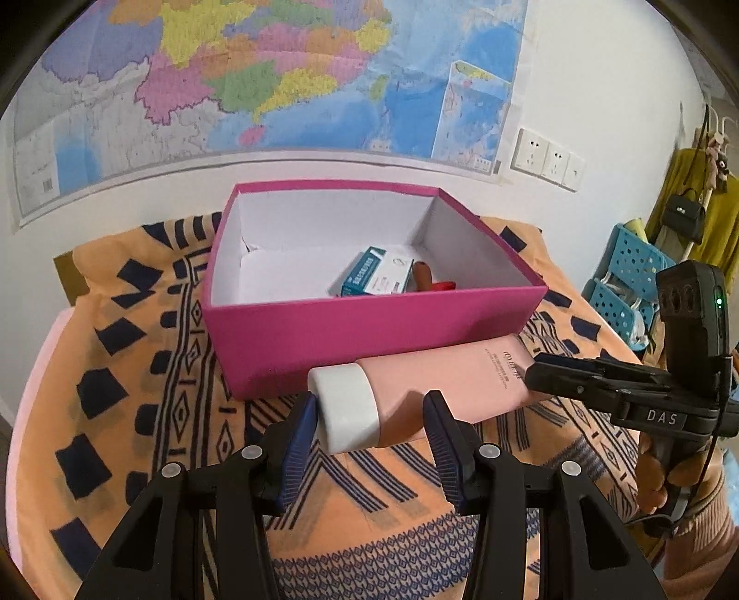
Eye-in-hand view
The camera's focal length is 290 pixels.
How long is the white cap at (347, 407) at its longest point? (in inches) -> I'd put the white cap at (347, 407) at 1.5 inches.
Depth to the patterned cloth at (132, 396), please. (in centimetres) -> Roughly 19.0 centimetres from the viewpoint.
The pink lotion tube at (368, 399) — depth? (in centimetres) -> About 11.9 centimetres.
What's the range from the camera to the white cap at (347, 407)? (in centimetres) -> Around 11.4 centimetres.
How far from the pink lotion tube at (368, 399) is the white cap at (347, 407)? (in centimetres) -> Just about 1.0 centimetres.
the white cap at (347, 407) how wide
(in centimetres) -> Probably around 2.4 centimetres.
